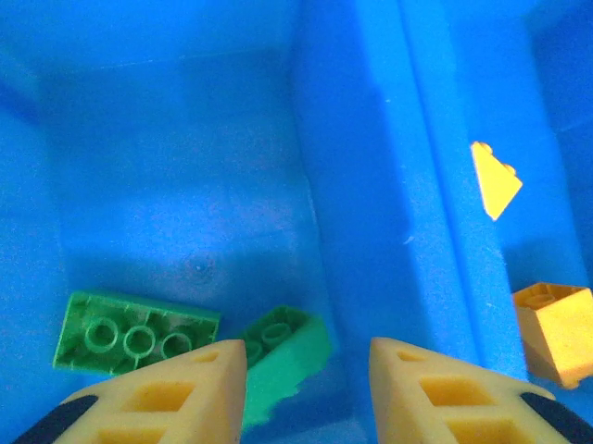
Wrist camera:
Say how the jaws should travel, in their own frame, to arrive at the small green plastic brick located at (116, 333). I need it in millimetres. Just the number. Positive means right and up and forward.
(-79, -35, 47)
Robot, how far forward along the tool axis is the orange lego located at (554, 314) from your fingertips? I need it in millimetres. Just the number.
69
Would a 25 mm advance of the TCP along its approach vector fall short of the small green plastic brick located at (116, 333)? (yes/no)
Yes
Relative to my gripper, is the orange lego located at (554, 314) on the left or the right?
right
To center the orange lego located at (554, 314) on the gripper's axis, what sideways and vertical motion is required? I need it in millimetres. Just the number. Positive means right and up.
(119, -42)
